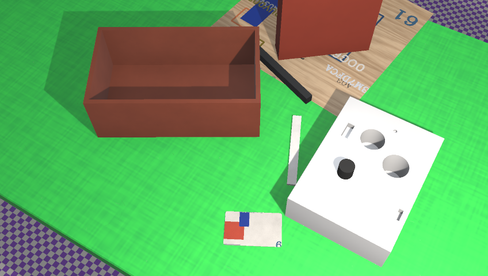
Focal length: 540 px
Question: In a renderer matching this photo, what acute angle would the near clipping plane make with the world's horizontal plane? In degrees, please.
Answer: 32°

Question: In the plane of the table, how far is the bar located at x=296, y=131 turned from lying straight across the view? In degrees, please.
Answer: 83°

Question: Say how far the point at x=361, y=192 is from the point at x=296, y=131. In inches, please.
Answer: 6.8 inches

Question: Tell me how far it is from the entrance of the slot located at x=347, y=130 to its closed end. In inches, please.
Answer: 0.4 inches

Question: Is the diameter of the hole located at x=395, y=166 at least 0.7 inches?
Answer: Yes

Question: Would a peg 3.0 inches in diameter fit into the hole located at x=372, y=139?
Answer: No

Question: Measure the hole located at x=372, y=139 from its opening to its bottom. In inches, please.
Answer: 1.5 inches

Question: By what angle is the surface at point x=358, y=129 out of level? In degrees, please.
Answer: 0°

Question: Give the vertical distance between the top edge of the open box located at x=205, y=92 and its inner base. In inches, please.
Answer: 3.5 inches

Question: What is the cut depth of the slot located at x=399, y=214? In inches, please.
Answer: 0.4 inches

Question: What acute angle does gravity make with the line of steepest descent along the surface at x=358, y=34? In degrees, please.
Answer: 0°

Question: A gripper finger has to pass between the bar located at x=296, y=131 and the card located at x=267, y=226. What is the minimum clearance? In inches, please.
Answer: 2.0 inches

